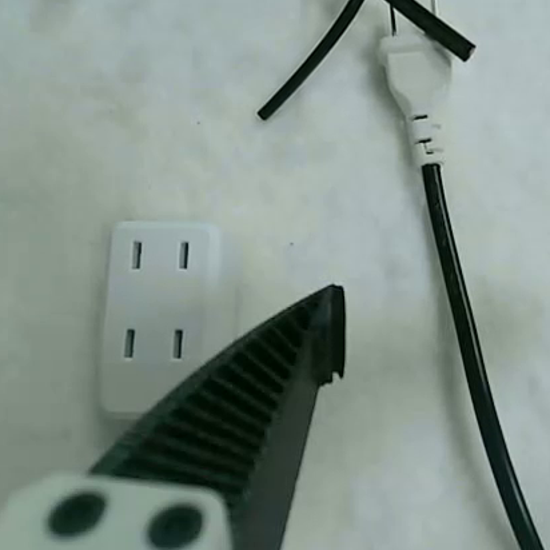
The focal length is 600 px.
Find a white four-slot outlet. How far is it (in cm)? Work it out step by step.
Pixel: (159, 315)
Opposite edges: (100, 320), (235, 320)
Apparent span = 235 - 100 = 135 px
Physical span: about 3.3 cm
Depth = focal length * physical span / apparent span = 600 * 3.3 / 135 = 14.7 cm
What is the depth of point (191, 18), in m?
0.193
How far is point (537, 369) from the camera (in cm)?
16.3
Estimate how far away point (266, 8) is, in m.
0.193
